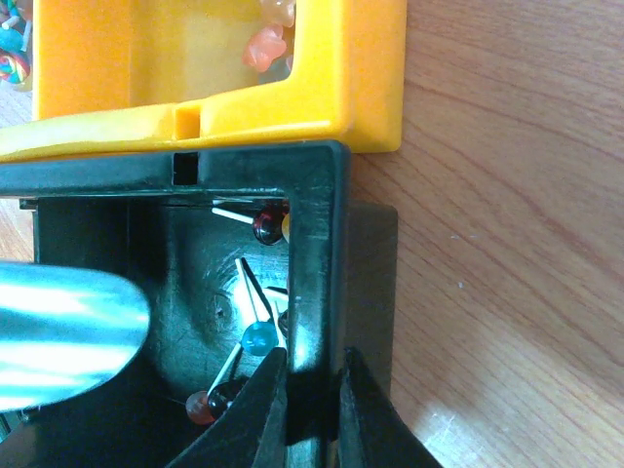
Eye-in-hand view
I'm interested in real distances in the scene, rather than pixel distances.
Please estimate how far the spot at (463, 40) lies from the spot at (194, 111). 9.2 cm
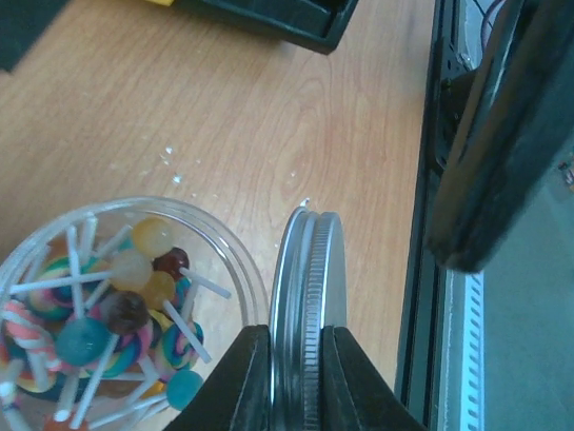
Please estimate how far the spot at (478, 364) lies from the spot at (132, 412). 32.5 cm
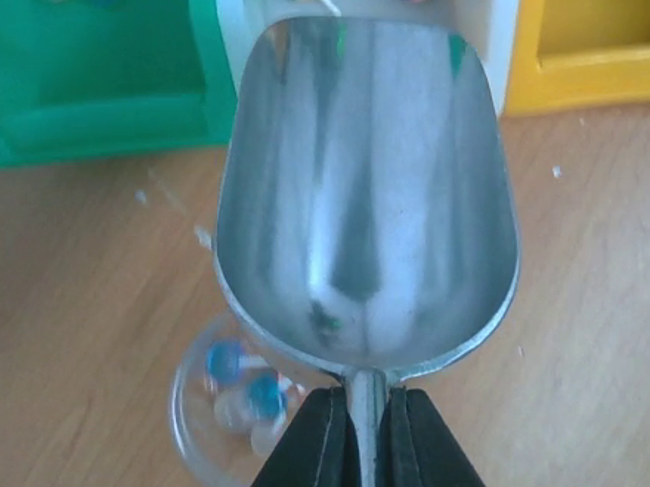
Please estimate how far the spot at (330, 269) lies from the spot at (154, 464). 22.2 cm
